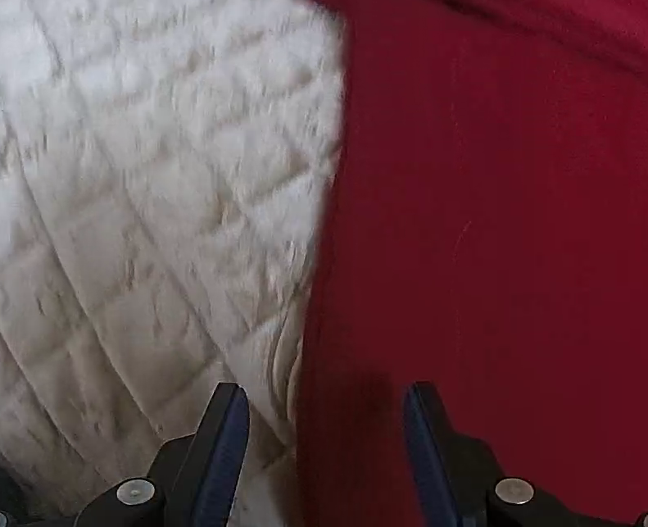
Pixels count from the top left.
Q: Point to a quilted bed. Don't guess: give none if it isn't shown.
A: 41,143
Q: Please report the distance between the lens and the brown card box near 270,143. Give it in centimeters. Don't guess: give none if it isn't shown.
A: none
